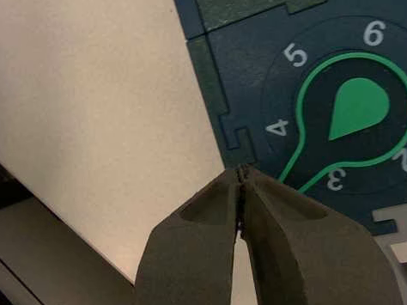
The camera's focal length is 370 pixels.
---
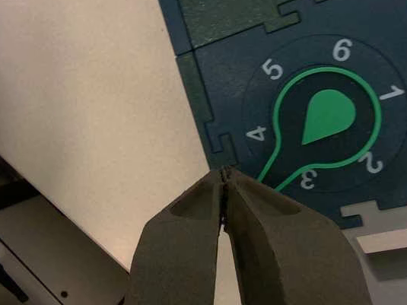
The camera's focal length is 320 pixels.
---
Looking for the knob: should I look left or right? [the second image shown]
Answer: right
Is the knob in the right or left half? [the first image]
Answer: right
